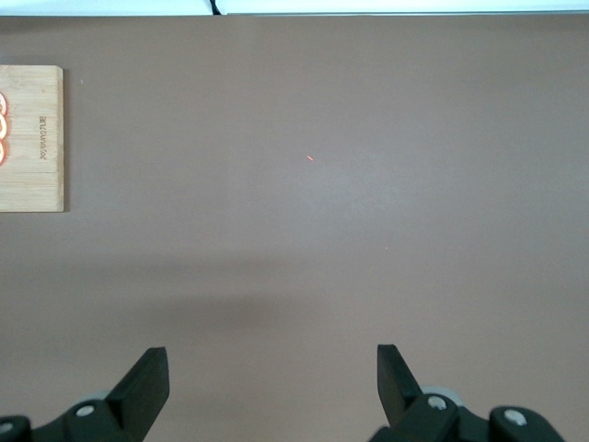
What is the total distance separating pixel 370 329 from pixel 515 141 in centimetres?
39.4

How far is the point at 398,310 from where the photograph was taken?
590 millimetres

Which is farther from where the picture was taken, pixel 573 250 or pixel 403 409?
pixel 573 250

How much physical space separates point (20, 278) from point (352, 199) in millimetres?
572

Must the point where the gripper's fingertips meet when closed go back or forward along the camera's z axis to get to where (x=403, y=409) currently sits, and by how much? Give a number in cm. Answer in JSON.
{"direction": "back", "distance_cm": 5.0}

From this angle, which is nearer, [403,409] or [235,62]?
[403,409]

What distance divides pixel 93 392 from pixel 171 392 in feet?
0.44

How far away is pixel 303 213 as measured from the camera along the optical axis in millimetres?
589

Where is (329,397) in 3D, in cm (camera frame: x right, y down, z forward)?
(5.4, 29.3, 59.4)

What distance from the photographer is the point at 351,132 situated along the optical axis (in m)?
0.59

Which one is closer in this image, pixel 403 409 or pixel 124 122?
pixel 403 409

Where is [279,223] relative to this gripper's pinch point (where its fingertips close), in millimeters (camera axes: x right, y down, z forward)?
(-18, -58, 426)

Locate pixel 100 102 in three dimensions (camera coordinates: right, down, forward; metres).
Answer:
(-0.327, -0.200, 0.589)

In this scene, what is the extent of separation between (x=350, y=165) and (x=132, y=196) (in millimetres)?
366

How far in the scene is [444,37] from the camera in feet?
1.91

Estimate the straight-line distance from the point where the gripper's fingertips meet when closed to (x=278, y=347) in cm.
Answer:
45.5

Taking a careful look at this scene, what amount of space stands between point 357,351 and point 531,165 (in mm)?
423

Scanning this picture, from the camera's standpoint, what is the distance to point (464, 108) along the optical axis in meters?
0.58

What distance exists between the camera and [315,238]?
23.22 inches

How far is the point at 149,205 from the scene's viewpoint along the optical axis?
0.59 m

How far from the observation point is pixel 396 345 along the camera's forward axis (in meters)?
0.59

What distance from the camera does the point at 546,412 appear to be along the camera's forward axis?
59.1 centimetres

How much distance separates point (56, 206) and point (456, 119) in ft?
2.21

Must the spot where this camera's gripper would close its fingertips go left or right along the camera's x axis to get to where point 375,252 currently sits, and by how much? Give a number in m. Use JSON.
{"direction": "right", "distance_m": 0.142}

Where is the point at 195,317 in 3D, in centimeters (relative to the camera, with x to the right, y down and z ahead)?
(-16.9, 15.8, 59.4)
